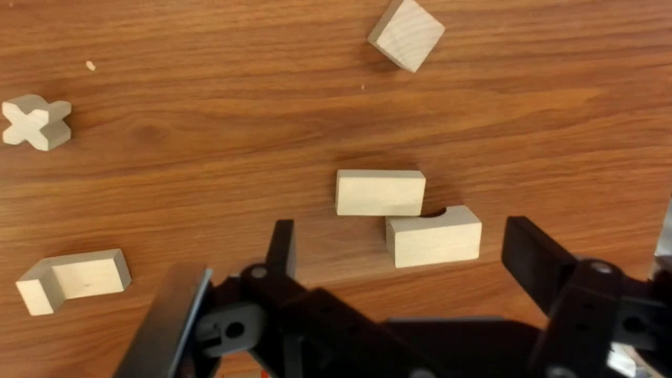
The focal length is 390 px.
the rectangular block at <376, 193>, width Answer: 3.2 cm.
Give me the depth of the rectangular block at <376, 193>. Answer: 27.0 cm.
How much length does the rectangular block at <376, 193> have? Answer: 6.2 cm.
